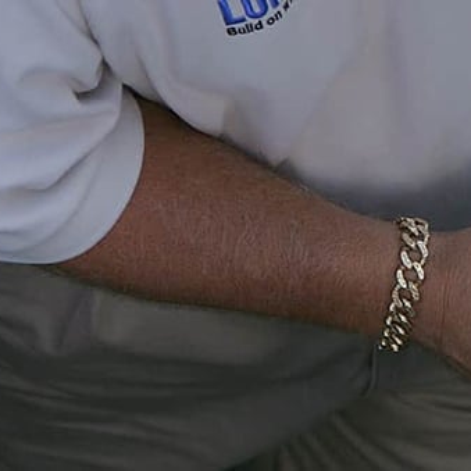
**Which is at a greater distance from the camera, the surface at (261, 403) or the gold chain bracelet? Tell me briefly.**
The surface at (261, 403) lies farther out.

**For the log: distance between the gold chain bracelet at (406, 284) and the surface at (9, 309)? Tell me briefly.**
About 0.29 m apart.

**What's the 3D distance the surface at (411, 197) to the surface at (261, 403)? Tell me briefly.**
About 0.22 m, straight-line.

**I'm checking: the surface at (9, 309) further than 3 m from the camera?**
nope

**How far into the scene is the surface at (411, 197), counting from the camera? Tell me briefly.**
Roughly 1.50 m from the viewpoint.

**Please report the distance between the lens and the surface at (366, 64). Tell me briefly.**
Its depth is about 1.40 m.

